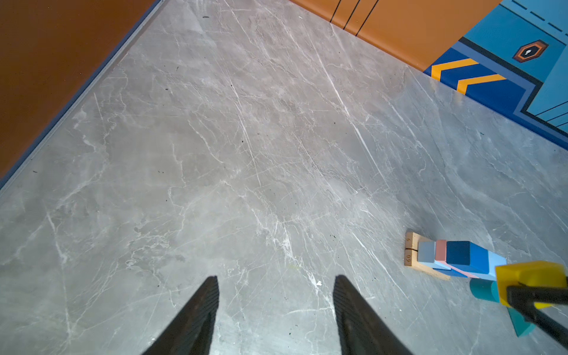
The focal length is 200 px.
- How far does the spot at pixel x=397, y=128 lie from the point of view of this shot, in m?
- 0.415 meters.
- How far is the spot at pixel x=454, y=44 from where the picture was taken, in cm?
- 45.8 centimeters.
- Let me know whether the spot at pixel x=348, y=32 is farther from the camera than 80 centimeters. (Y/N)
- N.
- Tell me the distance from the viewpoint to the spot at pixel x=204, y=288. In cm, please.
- 8.3 centimeters.
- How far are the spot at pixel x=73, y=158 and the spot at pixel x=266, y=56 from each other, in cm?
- 33.9 centimeters.
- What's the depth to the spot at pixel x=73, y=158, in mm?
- 259 millimeters.
